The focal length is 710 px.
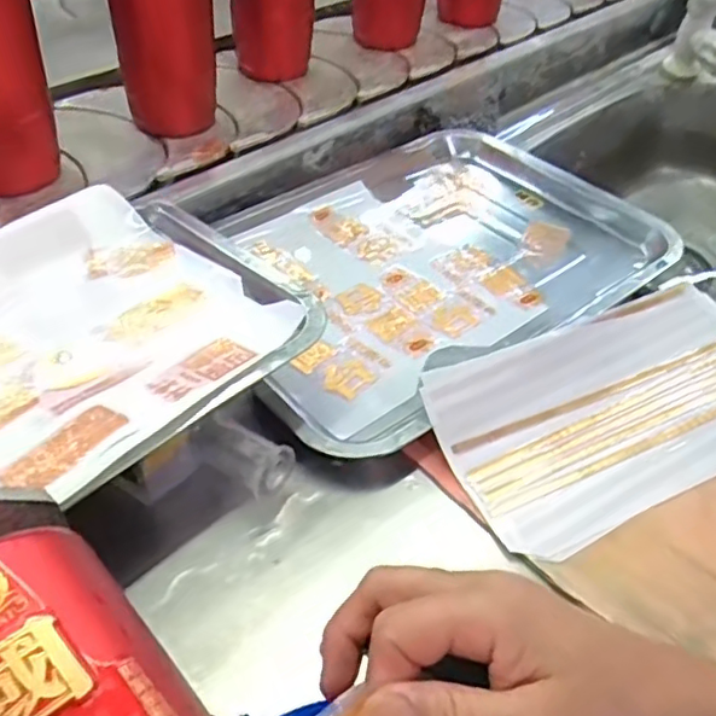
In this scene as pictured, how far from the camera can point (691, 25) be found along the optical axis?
2.594ft

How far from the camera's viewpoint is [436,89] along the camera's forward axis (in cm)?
69.2

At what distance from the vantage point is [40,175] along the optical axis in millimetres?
569

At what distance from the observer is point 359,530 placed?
15.08 inches

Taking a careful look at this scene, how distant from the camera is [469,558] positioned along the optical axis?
36.8cm

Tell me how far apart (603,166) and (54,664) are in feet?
2.643

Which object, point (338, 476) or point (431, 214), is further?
point (431, 214)

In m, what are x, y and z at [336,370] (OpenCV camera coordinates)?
(-0.014, 0.008, 0.467)

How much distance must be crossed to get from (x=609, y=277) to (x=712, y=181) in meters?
0.379

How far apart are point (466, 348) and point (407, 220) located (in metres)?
0.152

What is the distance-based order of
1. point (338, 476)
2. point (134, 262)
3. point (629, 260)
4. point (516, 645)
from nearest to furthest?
point (516, 645)
point (338, 476)
point (134, 262)
point (629, 260)

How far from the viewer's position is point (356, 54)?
0.784m

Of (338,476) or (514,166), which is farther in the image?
(514,166)

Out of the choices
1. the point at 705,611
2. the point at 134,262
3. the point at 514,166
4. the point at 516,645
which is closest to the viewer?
the point at 516,645

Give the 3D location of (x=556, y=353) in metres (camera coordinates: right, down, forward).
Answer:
(0.133, -0.003, 0.477)

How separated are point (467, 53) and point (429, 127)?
0.153 meters

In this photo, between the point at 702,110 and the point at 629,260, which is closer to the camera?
the point at 629,260

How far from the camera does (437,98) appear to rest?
69.0cm

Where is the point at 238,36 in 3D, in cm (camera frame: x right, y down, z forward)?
(-12.0, -32.2, 71.6)

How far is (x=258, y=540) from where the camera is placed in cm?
38.3

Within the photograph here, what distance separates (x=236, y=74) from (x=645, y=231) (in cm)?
43.5

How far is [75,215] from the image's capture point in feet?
1.555

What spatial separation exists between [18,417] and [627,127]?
0.714 meters
